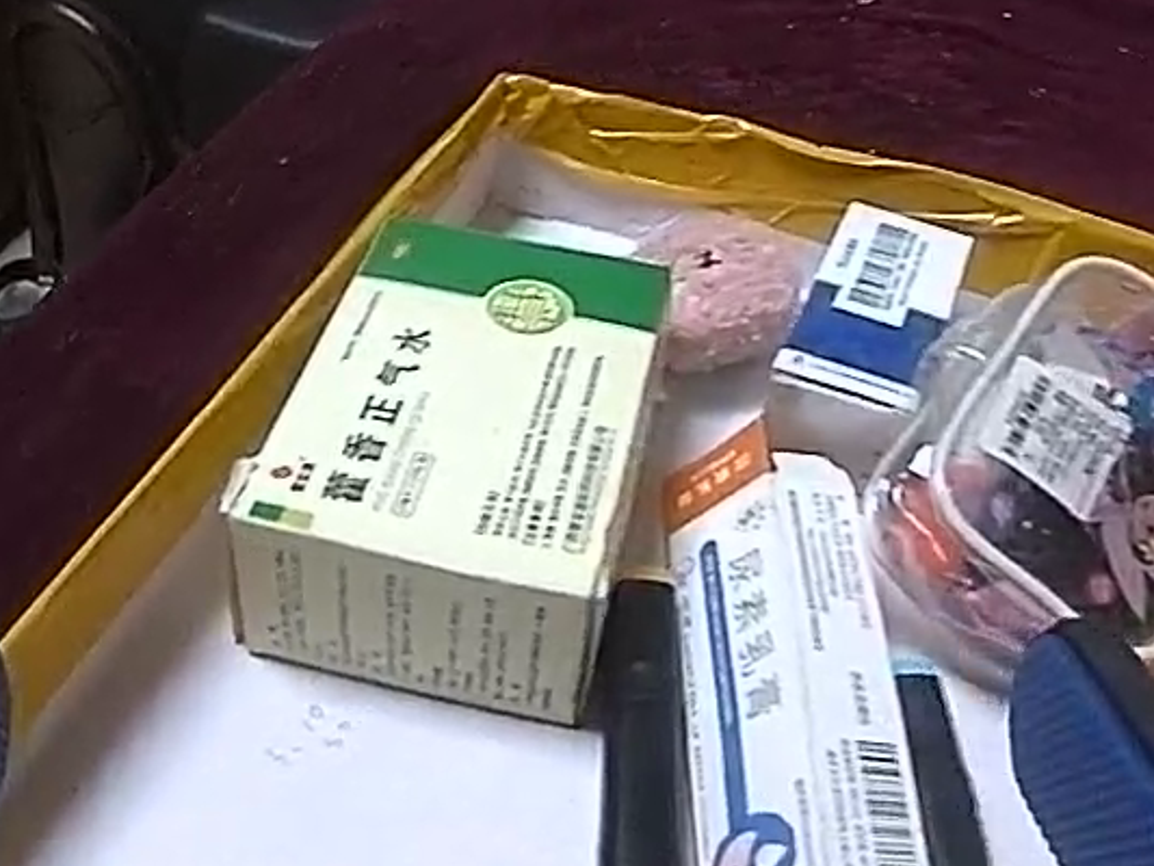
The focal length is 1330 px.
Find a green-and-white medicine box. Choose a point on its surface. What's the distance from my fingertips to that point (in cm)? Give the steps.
Where the fingertips would meet: pixel (510, 601), depth ≈ 13.1 cm
Green-and-white medicine box: pixel (427, 522), depth ≈ 24.3 cm
Forward = object depth − fingertip depth = 24.3 − 13.1 = 11.2 cm
Right of the fingertips ≈ -1.6 cm
Down from the fingertips ≈ 1.5 cm
Total distance = √(forward² + right² + down²) = √(11.2² + (-1.6)² + 1.5²) = 11.4 cm
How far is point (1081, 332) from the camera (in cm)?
28.0
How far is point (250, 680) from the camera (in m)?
0.261
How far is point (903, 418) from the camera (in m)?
0.282
